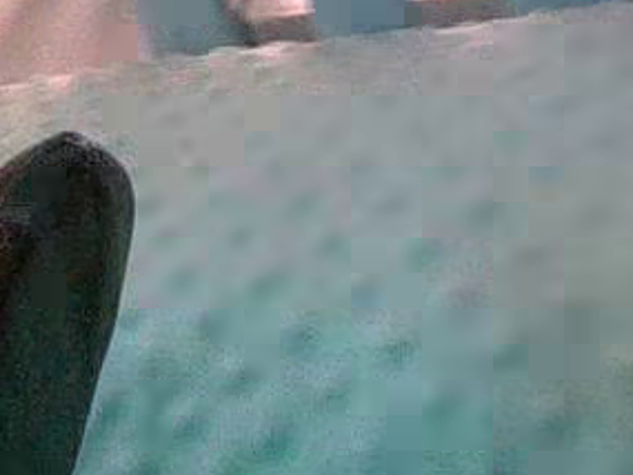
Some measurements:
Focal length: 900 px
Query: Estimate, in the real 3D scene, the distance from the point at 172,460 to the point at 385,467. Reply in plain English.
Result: The distance is about 56 millimeters.
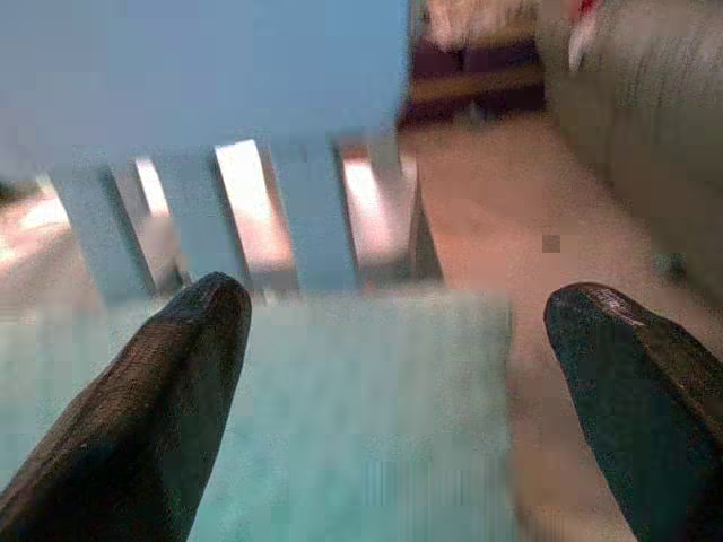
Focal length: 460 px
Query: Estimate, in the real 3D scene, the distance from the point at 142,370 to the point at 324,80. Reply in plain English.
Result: The distance is about 250 millimeters.
